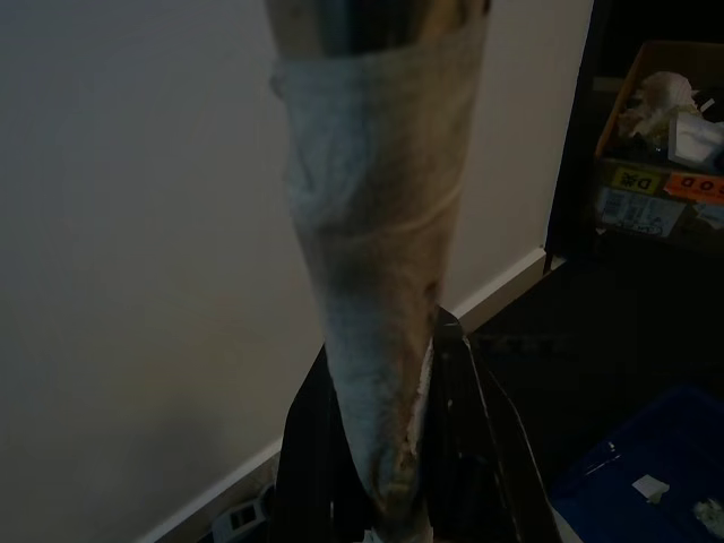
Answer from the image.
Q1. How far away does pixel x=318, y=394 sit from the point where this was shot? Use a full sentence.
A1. Pixel x=318, y=394 lies at roughly 7.1 centimetres from the camera.

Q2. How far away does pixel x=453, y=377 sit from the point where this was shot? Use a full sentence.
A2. Pixel x=453, y=377 lies at roughly 7.2 centimetres from the camera.

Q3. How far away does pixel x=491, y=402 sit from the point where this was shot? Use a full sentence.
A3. Pixel x=491, y=402 lies at roughly 7.0 centimetres from the camera.

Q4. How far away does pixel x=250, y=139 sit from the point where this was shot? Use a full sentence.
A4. Pixel x=250, y=139 lies at roughly 39.3 centimetres from the camera.

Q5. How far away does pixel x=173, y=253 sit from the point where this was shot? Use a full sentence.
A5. Pixel x=173, y=253 lies at roughly 41.2 centimetres from the camera.

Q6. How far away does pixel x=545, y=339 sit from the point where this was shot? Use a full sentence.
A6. Pixel x=545, y=339 lies at roughly 82.1 centimetres from the camera.

